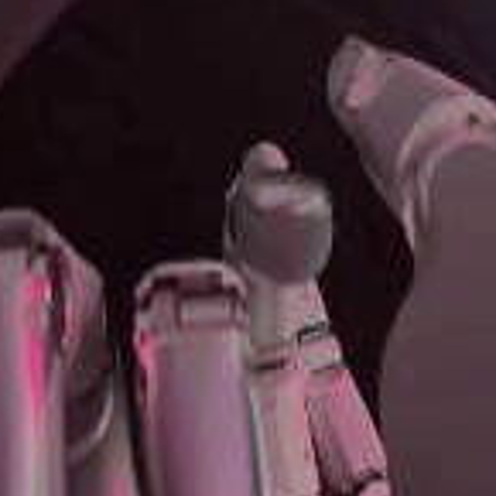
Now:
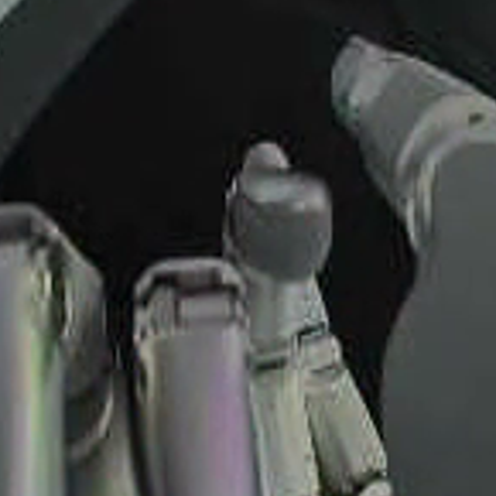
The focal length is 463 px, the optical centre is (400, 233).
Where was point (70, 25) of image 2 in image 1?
[22, 7]
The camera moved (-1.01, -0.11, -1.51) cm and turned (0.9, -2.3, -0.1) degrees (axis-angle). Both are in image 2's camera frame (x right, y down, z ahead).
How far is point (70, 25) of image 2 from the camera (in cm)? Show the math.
In image 1: (22, 7)
Lens distortion: too large to triangulate
Depth by eye ≈ 23.1 cm
